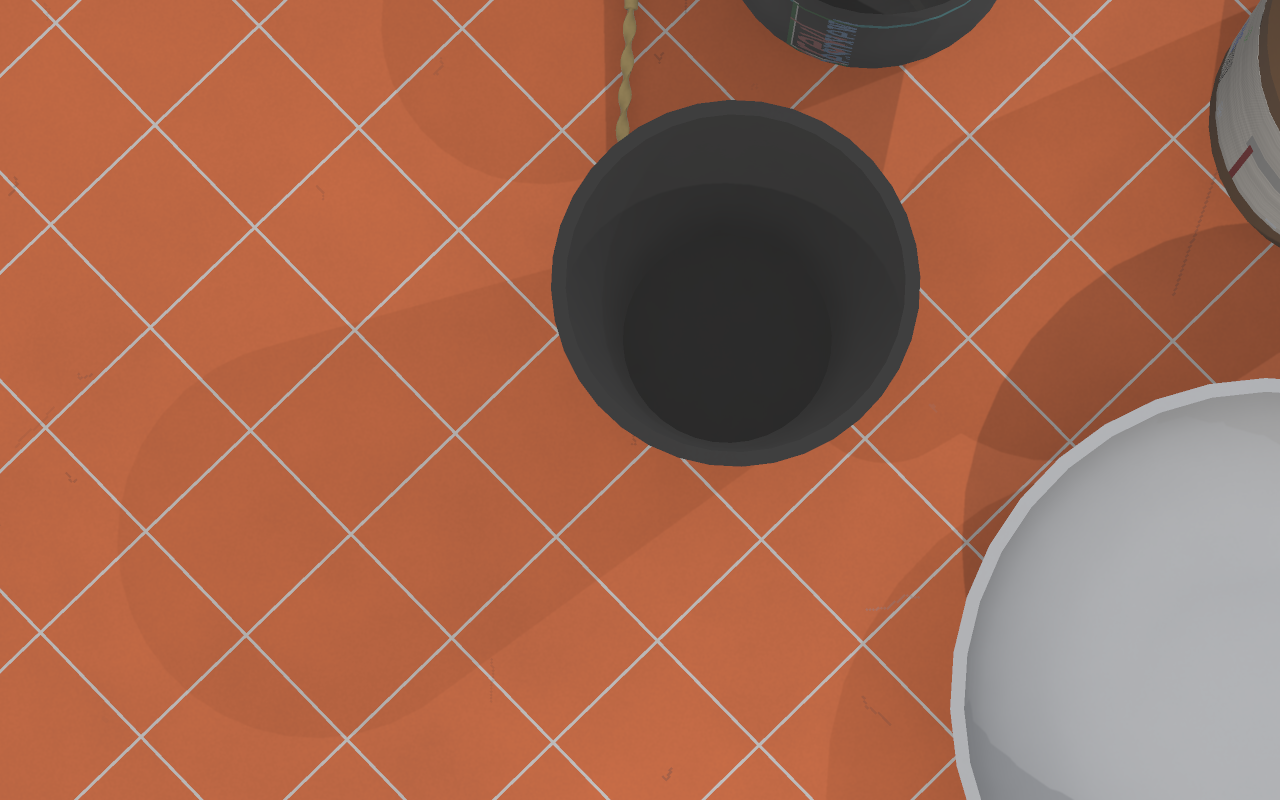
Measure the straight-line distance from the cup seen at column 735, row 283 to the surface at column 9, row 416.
Somewhere around 6.5 inches.
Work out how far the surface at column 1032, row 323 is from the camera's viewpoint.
46.4 inches or so.
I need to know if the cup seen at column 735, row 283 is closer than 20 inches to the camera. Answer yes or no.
no
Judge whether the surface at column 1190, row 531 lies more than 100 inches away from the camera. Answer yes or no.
no
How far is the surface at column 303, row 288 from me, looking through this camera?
46.4 inches.
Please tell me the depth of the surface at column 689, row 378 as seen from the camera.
Estimated at 46.2 inches.
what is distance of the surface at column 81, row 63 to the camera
The depth is 46.6 inches.
